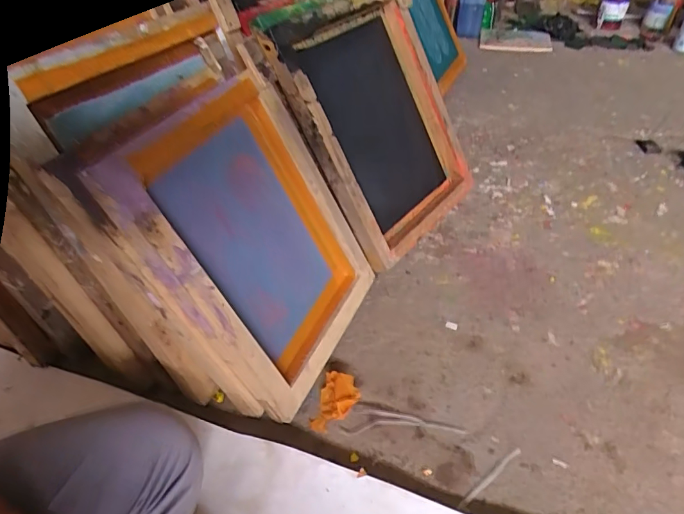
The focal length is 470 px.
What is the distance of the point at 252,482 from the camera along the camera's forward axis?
1.932 feet

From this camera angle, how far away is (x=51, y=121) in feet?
1.773

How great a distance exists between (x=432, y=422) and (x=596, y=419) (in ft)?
0.751

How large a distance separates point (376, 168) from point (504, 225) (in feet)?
1.095

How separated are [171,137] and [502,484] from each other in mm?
596

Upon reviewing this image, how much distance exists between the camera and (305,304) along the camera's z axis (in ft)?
2.312

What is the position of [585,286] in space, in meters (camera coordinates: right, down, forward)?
(0.436, 0.053, 0.838)

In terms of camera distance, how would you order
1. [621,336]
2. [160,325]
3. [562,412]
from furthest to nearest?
1. [621,336]
2. [562,412]
3. [160,325]

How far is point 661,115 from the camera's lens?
4.119ft

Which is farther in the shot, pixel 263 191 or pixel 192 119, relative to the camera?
pixel 263 191

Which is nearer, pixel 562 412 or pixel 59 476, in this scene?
pixel 59 476

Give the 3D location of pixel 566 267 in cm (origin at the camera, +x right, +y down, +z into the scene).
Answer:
(41.7, 2.0, 87.0)

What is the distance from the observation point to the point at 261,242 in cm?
67.9

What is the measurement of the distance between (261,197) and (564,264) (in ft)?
1.886

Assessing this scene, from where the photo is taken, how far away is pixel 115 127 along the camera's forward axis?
1.764 feet

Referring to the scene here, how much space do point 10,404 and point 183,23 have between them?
0.594 metres

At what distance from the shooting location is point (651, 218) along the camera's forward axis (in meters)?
0.964

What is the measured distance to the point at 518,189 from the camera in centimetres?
105.1

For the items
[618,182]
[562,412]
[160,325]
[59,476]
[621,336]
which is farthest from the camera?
[618,182]

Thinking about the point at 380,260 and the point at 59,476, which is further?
the point at 380,260

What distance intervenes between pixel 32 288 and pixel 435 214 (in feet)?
2.278

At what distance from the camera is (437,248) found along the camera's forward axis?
3.050 ft

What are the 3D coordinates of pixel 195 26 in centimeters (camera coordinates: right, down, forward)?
(-19.5, -30.7, 62.3)
